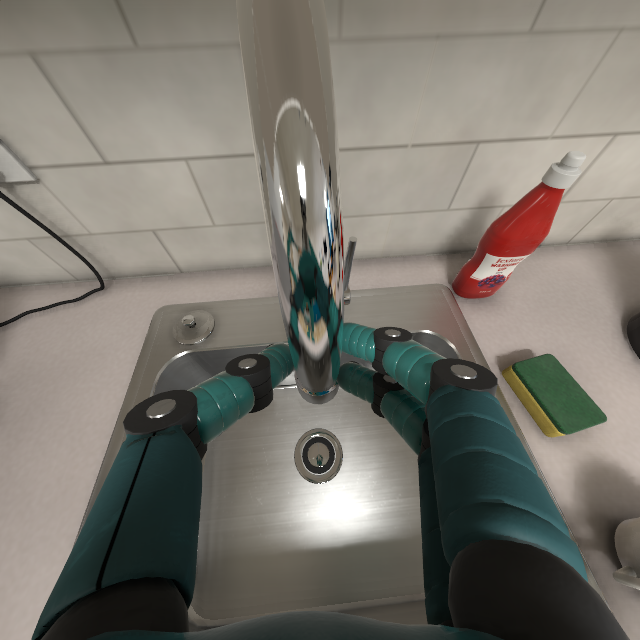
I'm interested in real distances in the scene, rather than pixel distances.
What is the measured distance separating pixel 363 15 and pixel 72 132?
1.135 feet

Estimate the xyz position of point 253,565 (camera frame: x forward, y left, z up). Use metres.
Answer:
(0.375, 0.103, -0.380)

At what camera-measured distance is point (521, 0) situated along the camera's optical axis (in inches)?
9.24

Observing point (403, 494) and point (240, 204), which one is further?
point (403, 494)

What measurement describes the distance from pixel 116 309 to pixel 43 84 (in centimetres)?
30.3

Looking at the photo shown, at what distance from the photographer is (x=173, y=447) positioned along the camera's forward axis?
63 mm

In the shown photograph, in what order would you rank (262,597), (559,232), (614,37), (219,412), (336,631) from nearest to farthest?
(336,631) → (219,412) → (614,37) → (262,597) → (559,232)

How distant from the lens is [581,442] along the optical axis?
31.1cm

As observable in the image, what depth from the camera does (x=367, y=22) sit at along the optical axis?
0.24 metres

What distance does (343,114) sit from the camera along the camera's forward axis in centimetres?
29.6

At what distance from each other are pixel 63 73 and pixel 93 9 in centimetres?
7.1

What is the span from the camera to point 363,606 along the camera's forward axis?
34.9cm

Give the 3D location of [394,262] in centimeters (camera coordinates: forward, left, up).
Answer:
(49.2, -15.1, 11.7)

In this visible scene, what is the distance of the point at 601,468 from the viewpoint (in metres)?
0.29

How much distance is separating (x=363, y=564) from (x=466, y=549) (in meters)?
0.48

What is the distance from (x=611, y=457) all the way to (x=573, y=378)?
0.322 ft

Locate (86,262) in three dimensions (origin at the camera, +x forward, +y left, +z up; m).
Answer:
(0.411, 0.396, 0.097)

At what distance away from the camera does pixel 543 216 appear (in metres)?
0.31

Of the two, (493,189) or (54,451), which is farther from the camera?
(493,189)

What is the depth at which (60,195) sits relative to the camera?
0.34 meters

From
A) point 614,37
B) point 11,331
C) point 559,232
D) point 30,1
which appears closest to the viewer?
point 30,1

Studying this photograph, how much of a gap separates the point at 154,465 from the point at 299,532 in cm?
46.1

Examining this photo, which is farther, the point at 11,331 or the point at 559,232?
the point at 559,232
